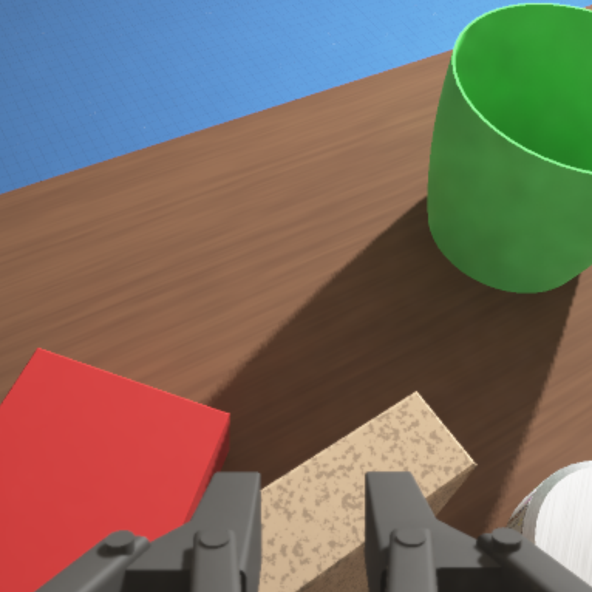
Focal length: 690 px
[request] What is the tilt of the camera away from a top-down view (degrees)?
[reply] 34°
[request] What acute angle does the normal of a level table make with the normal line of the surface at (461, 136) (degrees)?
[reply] 88°
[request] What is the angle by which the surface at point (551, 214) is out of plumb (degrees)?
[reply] 4°
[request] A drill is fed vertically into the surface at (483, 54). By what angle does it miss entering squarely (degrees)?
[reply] 87°
